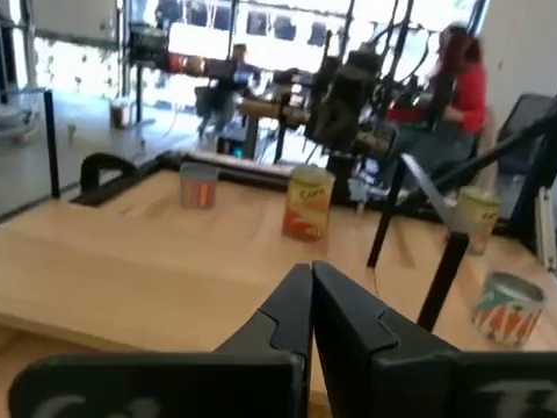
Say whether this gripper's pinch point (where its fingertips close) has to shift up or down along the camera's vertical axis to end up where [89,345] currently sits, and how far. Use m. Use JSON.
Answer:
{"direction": "down", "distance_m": 0.081}

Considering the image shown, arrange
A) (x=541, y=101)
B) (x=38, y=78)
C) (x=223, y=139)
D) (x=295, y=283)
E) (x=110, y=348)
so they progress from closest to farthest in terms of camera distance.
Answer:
(x=295, y=283), (x=110, y=348), (x=223, y=139), (x=541, y=101), (x=38, y=78)

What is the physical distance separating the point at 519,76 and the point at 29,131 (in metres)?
4.616

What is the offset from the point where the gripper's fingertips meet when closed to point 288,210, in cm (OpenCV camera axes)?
(0.5, -1.7, 45.4)

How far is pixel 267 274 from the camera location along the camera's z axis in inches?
15.34

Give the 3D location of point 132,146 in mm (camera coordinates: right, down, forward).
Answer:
(-1346, -572, 3450)

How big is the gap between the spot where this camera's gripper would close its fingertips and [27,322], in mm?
266

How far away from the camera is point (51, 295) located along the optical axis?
30.3 cm

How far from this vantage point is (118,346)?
0.270m

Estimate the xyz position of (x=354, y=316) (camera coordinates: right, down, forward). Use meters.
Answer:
(0.014, 0.020, 0.071)

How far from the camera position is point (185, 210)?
603mm

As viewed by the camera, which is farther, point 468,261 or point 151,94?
point 151,94

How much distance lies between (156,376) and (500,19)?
451.4cm

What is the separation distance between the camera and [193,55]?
12.357 feet

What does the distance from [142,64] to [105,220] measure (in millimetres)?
3796

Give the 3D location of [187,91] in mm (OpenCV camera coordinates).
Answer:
(-943, -1214, 3872)

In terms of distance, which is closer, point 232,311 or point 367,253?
point 232,311

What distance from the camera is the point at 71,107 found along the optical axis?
4.151 meters

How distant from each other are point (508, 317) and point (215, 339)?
0.319 metres

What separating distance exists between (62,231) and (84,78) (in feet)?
13.552

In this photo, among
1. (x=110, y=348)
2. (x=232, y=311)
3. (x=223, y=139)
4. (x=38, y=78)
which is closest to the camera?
(x=110, y=348)

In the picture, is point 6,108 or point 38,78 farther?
point 38,78

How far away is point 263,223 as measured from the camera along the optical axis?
23.97 inches

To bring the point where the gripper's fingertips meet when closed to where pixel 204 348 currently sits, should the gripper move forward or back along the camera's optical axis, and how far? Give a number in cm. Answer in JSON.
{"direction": "forward", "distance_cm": 16.7}

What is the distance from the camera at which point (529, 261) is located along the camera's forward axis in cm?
63.6

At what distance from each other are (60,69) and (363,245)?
14.136ft

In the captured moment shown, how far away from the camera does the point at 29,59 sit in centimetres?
368.9
